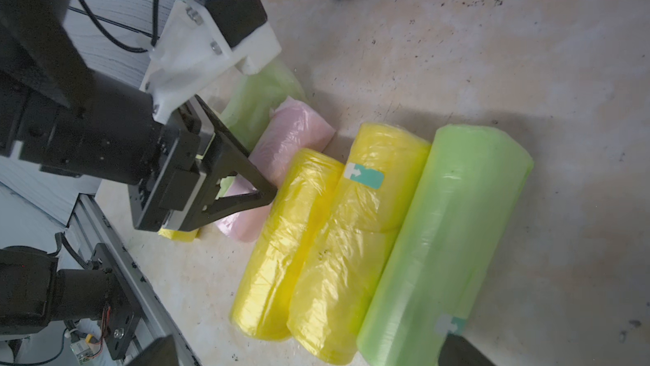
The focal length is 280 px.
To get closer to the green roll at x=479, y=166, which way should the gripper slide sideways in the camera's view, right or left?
right

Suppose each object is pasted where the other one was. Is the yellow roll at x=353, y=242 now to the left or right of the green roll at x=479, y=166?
right

